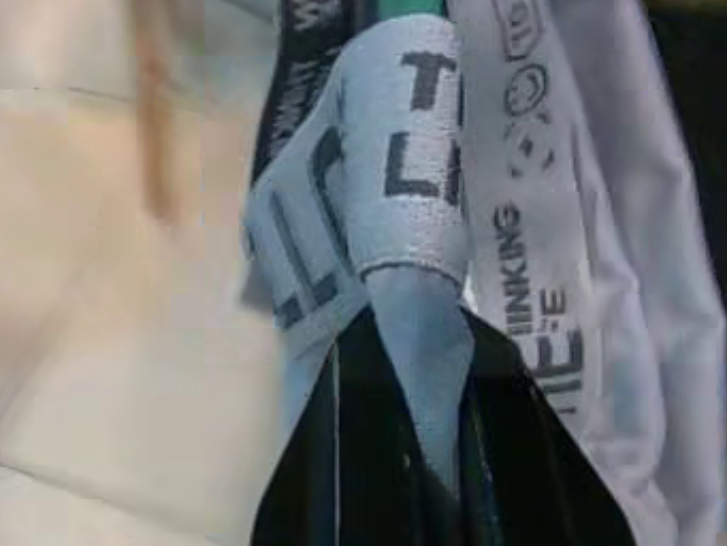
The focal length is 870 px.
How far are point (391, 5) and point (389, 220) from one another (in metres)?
0.036

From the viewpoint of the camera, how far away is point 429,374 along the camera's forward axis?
0.080 m

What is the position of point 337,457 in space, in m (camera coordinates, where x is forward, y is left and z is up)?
(0.073, 0.002, -0.015)

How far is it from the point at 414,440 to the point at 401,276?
17 mm

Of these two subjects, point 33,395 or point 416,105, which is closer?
point 416,105

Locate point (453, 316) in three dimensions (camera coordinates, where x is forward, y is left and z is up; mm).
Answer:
(85, -9, -4)

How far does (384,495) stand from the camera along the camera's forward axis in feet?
0.232

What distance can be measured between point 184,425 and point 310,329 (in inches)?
31.96

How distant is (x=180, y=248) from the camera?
3.331 ft

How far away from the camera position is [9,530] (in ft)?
2.884

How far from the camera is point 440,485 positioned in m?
0.075

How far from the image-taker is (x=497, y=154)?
151 mm

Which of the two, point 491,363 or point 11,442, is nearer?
point 491,363

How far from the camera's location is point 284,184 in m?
0.139

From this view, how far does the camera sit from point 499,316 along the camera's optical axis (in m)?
0.138

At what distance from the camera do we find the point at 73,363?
95.9 centimetres

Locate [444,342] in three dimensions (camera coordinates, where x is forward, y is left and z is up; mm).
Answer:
(82, -8, -6)

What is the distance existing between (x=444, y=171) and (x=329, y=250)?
4.2 cm
